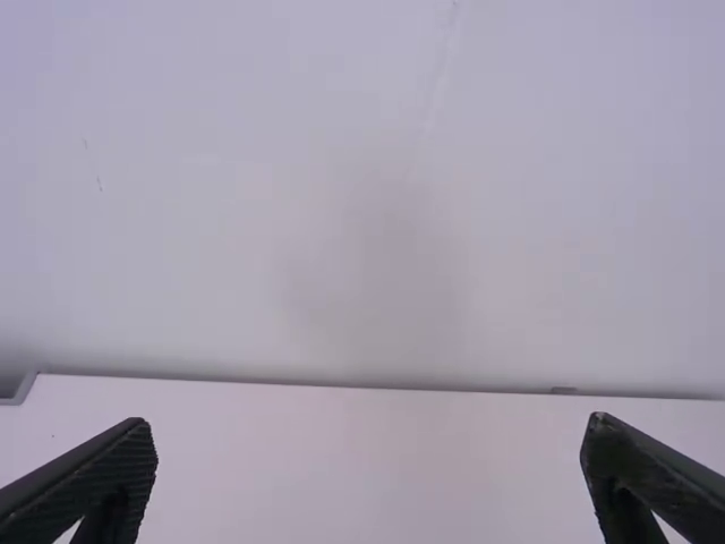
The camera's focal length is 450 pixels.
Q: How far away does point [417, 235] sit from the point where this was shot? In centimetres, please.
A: 33.9 cm, roughly.
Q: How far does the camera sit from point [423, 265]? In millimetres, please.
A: The depth is 361 mm.
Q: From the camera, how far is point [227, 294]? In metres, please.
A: I'd say 0.371 m.
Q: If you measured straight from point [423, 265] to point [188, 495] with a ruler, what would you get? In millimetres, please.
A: Looks like 263 mm.
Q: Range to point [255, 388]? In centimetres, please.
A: That's 43.4 cm.
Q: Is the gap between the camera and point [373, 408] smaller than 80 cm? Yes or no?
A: Yes
